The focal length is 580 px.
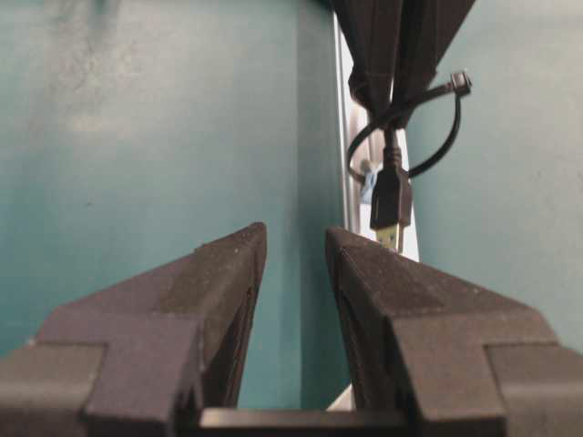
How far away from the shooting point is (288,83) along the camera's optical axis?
13.27 inches

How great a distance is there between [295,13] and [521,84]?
0.144 meters

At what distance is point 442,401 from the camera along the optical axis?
64 mm

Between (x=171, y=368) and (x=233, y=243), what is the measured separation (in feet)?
0.190

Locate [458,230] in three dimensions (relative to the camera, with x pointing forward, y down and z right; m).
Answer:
(0.300, 0.008, 0.092)

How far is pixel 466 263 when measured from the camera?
0.291m

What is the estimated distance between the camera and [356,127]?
29.8 cm

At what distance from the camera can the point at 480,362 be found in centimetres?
6.9

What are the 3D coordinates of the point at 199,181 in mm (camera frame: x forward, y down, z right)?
(305, -18, -43)

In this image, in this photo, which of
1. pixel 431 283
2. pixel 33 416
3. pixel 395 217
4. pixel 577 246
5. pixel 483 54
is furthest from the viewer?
pixel 483 54

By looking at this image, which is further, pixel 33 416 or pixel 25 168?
pixel 25 168

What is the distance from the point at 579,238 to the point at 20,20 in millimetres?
344

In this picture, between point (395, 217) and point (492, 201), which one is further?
point (492, 201)

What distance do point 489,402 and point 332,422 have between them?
18mm

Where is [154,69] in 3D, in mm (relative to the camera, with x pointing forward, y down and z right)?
(337, -85, -74)

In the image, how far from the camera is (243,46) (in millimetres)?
348

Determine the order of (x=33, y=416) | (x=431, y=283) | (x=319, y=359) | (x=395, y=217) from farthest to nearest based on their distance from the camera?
(x=319, y=359), (x=395, y=217), (x=431, y=283), (x=33, y=416)

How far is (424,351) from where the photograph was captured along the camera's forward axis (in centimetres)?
7.1

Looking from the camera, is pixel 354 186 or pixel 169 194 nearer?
pixel 354 186

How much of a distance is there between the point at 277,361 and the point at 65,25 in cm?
23.9

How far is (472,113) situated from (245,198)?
14.2 cm

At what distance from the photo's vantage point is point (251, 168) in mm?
310

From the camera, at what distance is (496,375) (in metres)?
0.066
